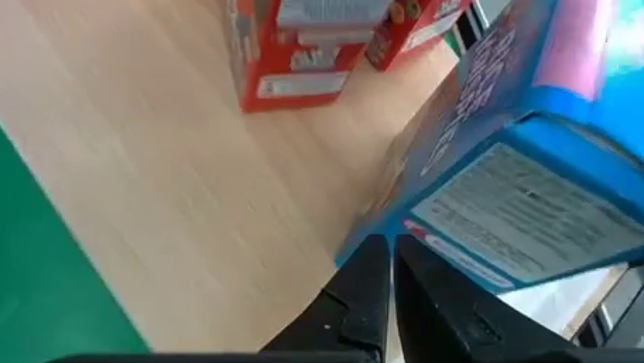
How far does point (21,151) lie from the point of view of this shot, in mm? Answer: 173 mm
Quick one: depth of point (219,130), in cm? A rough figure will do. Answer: 20 cm
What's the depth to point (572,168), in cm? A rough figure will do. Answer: 8 cm
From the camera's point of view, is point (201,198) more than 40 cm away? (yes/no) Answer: No
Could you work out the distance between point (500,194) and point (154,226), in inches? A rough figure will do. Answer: 5 in
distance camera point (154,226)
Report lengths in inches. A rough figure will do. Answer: 7 in
